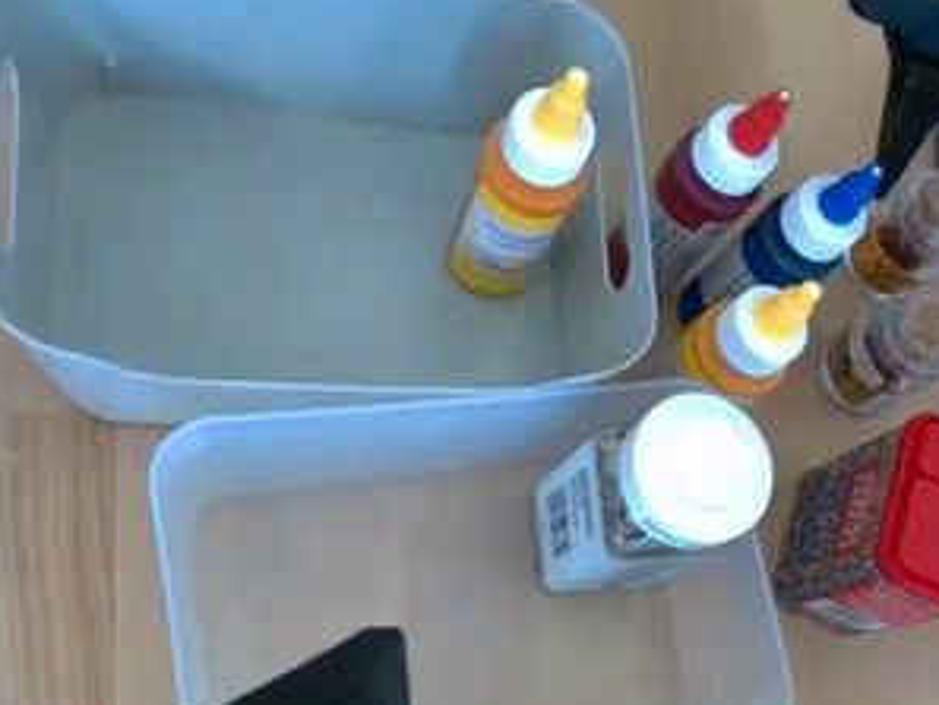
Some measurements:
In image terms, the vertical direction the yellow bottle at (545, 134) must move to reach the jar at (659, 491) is down.
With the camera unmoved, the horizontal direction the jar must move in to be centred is left.
